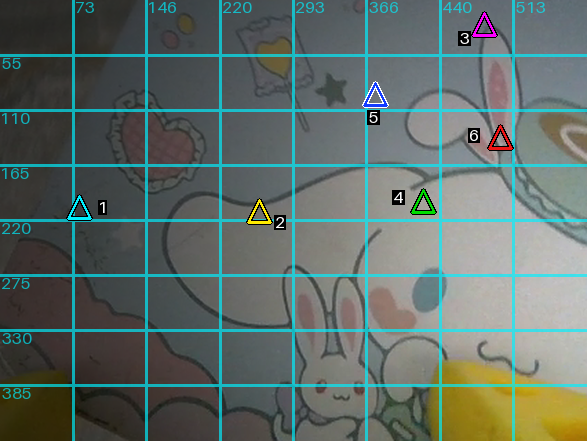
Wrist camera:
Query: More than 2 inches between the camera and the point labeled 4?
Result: Yep
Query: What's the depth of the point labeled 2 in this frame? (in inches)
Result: About 3.9 inches
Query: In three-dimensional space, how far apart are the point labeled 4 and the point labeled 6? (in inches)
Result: About 0.7 inches
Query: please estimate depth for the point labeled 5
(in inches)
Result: About 4.0 inches
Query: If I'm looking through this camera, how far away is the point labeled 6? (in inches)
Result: About 4.0 inches
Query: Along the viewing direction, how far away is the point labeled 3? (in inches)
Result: About 4.0 inches
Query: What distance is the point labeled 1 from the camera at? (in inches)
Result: About 3.8 inches
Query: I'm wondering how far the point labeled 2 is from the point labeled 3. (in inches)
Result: About 2.2 inches
